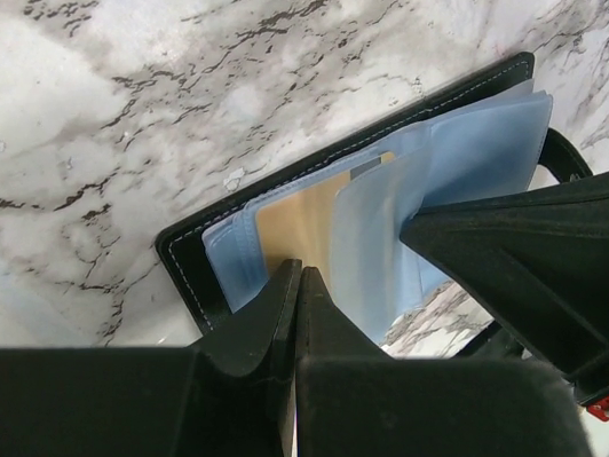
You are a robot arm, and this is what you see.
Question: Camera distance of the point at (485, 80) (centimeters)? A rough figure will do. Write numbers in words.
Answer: Seventeen centimetres.

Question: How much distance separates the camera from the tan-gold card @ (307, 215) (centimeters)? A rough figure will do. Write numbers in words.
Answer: Fifteen centimetres.

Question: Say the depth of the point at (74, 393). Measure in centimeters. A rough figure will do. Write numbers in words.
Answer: Three centimetres.

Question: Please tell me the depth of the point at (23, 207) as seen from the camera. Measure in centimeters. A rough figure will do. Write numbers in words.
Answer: Ten centimetres.

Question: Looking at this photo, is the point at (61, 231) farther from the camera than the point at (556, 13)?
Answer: Nope.

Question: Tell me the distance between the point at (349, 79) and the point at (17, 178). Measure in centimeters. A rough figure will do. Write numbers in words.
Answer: Nine centimetres.

